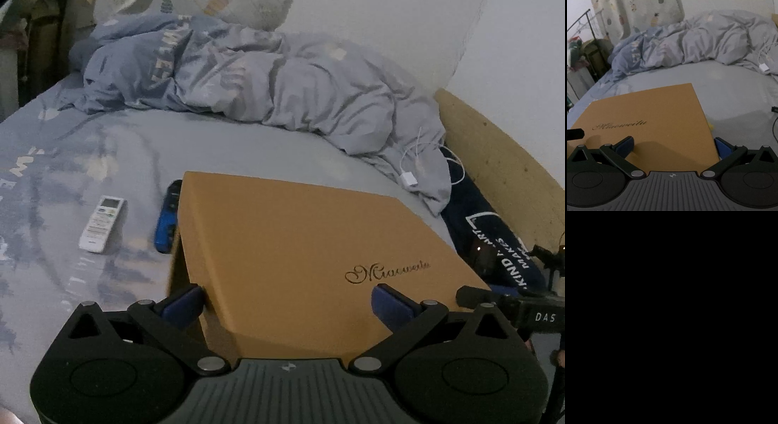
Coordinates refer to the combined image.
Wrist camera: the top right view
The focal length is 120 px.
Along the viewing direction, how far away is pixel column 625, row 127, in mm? 165 millimeters.
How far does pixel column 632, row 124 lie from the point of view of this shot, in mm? 169 millimeters.
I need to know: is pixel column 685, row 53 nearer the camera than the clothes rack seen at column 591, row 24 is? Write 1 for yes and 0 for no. 1
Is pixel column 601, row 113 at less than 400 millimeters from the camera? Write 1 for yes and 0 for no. 1
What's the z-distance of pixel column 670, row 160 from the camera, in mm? 115 millimeters.
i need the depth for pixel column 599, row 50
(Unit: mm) 1353 millimeters.
